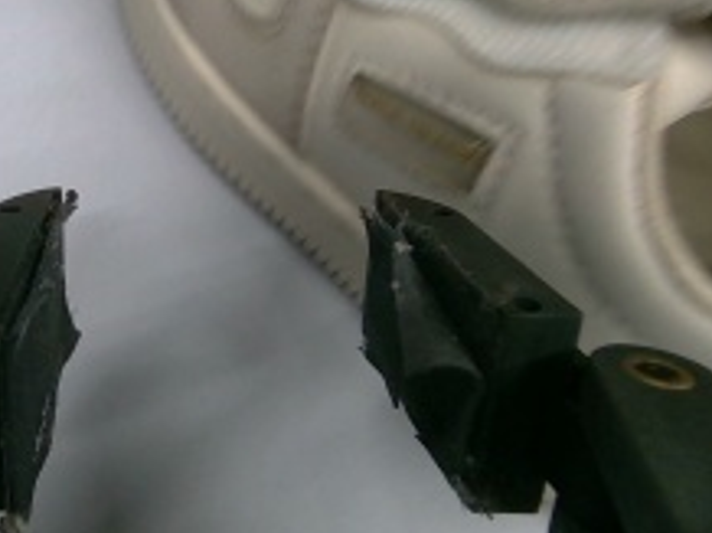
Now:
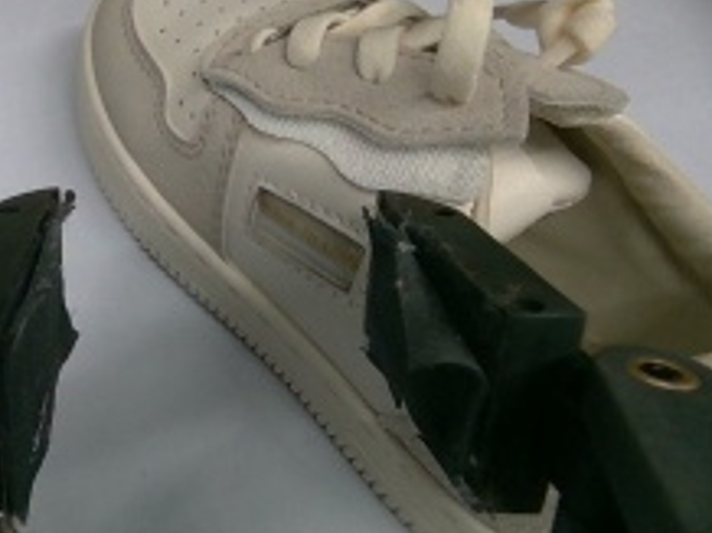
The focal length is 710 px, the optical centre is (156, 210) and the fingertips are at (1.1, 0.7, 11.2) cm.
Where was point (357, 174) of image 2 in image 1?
[489, 52]
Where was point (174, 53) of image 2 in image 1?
out of view
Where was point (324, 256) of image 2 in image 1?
[437, 153]
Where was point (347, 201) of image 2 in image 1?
[473, 85]
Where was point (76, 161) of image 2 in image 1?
[119, 53]
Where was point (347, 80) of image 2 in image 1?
out of view
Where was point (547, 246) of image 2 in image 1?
[675, 154]
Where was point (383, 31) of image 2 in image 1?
out of view
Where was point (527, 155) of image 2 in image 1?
[678, 40]
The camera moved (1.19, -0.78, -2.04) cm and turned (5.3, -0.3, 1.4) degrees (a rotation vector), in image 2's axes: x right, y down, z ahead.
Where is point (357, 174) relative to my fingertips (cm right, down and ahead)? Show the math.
Match in image 1: (489, 52)
Lens distortion: small
With the camera's turn undone = (489, 52) rotated by (-5.3, 0.3, -1.4) degrees = (485, 111)
Shift in x = 485 - 357 = 128 px
Pixels from centre = 485 - 156 = 329 px
Depth = (focal length · move right - pixels from centre · move ahead) / shift = (710 · 1.19 - 329 · (-2.04)) / 128 = (844.9 - (-671.16)) / 128 = 1516.06 / 128 = 11.8 cm
Right of the camera = (x - centre x) · depth / focal length = (357 - 156) · 11.8 / 710 = 3.3 cm
Down from the camera = (y - centre y) · depth / focal length = (174 - 210) · 11.8 / 710 = -0.6 cm
From the fingertips = (right, down, depth) - fingertips = (3.3, -0.6, 11.8) - (1.1, 0.7, 11.2) = (2.2, -1.3, 0.6) cm
Is that point where the fingertips would close? maybe
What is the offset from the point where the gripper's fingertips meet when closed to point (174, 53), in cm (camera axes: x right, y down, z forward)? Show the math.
Match in image 1: out of view, so can't triangulate
Estimated depth ≈ 15.1 cm
Right of the camera = (x - centre x) · depth / focal length = (174 - 156) · 15.1 / 710 = 0.4 cm
Down from the camera = (y - centre y) · depth / focal length = (53 - 210) · 15.1 / 710 = -3.3 cm
From the fingertips = (right, down, depth) - fingertips = (0.4, -3.3, 15.1) - (1.1, 0.7, 11.2) = (-0.7, -4.0, 3.9) cm
Is that point where the fingertips would close? no
